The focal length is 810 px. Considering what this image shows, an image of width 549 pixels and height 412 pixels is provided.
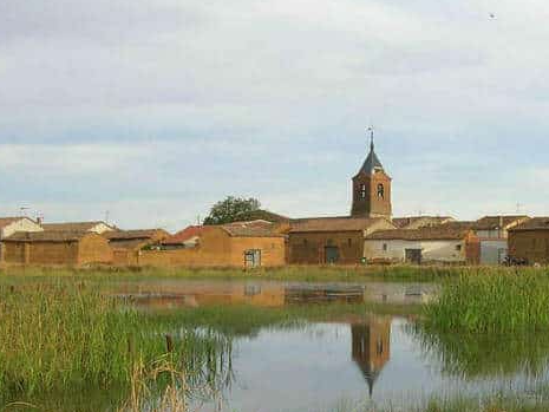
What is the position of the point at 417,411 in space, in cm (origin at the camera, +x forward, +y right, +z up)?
(963, 174, -251)

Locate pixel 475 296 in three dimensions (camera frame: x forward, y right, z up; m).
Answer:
(20.26, 5.15, -2.33)

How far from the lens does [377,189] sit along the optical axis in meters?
75.1

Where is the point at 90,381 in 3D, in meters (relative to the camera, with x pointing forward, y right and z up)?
(12.35, -2.76, -2.66)

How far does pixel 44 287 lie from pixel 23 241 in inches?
2161

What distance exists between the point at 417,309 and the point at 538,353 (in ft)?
31.3

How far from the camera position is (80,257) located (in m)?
62.5

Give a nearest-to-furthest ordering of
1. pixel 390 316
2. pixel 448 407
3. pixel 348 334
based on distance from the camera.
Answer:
pixel 448 407 < pixel 348 334 < pixel 390 316

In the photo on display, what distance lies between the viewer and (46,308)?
13.9 meters

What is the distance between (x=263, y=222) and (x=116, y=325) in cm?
5717

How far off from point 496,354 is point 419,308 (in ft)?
32.1

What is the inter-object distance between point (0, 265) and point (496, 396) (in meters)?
45.8

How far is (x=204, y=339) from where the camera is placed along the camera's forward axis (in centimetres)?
1630

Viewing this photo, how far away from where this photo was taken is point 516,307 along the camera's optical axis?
19.9 metres

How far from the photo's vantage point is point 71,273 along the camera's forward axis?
42.7m

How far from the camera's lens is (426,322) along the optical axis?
2054cm

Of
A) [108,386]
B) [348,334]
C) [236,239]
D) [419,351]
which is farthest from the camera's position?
[236,239]

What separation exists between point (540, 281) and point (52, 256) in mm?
50043

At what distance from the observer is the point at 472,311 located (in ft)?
64.5

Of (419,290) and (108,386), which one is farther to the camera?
(419,290)

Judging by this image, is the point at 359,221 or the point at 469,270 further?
the point at 359,221

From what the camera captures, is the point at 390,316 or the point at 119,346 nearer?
the point at 119,346

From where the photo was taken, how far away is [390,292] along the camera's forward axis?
34.0 metres
